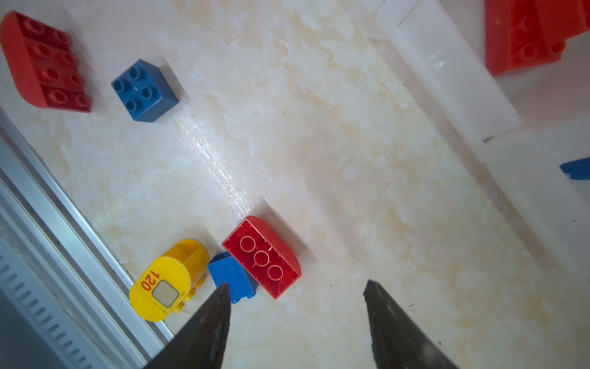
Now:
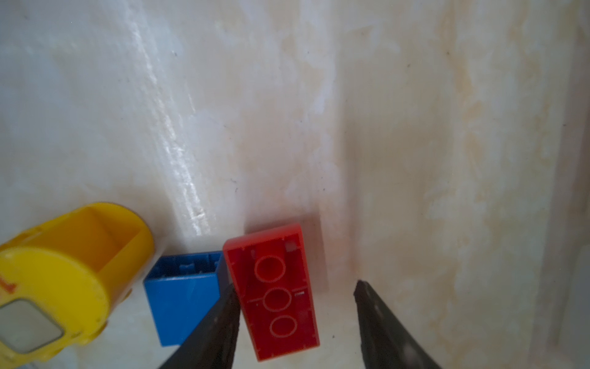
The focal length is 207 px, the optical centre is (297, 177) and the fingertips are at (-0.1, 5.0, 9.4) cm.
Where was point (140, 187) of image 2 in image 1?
[193, 226]
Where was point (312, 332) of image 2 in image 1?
[291, 269]
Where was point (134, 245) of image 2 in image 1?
[196, 254]
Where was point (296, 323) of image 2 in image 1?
[281, 268]
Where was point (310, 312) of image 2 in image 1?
[286, 261]
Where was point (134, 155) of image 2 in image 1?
[186, 213]
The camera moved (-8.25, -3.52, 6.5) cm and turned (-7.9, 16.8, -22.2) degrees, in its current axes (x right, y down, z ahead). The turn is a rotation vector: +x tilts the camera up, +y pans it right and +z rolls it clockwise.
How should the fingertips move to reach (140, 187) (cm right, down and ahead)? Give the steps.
In image 1: (193, 226)
Lens distortion: small, but non-square pixels can throw off triangulation
Estimated depth ~ 9.3 cm
Right of the camera = (x - centre x) * depth / focal length = (140 - 297) * 9.3 / 207 = -7.1 cm
Down from the camera = (y - centre y) * depth / focal length = (187 - 177) * 9.3 / 207 = 0.4 cm
From the fingertips = (right, down, depth) - fingertips = (-7.1, 0.4, 9.3) - (-0.1, 5.0, 9.4) = (-7.0, -4.6, -0.1) cm
Would the fingertips close on that exact spot? no
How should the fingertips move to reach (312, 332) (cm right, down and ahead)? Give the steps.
In image 1: (291, 269)
Lens distortion: small
Corrected for the turn = (291, 269) rotated by (7.9, -16.8, 22.2) degrees = (200, 222)
Shift in x = 200 - 312 = -112 px
Pixels from centre = 200 - 297 = -97 px
Depth = (focal length * move right - pixels from centre * move ahead) / shift = (207 * (-8.25) - (-97) * 6.5) / (-112) = (-1707.75 - (-630.5)) / (-112) = -1077.25 / (-112) = 9.6 cm
Right of the camera ~ 0.7 cm
Down from the camera ~ 6.8 cm
From the fingertips = (right, down, depth) - fingertips = (0.7, 6.8, 9.6) - (-0.1, 5.0, 9.4) = (0.8, 1.8, 0.2) cm
Would the fingertips close on that exact spot? maybe
